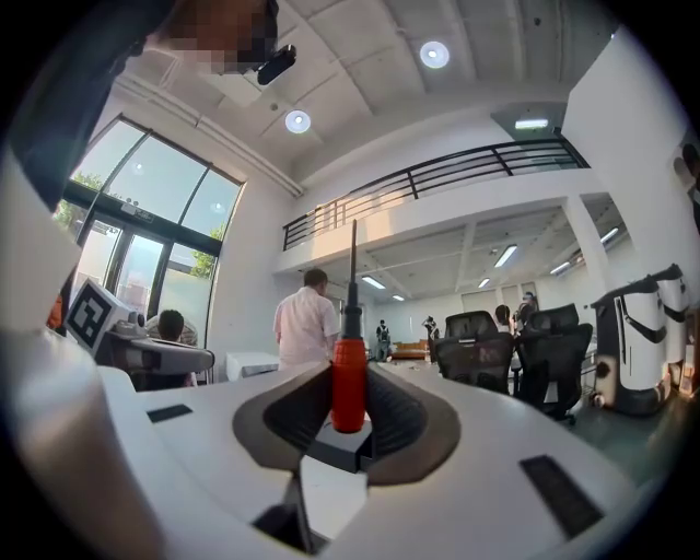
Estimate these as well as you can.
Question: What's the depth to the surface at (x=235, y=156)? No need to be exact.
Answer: 298 centimeters

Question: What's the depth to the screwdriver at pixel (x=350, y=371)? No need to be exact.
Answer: 10 centimeters

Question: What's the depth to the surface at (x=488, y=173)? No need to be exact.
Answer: 182 centimeters

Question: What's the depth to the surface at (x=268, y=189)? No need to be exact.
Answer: 374 centimeters

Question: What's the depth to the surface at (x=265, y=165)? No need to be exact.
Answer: 352 centimeters

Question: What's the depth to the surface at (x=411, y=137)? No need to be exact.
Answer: 276 centimeters

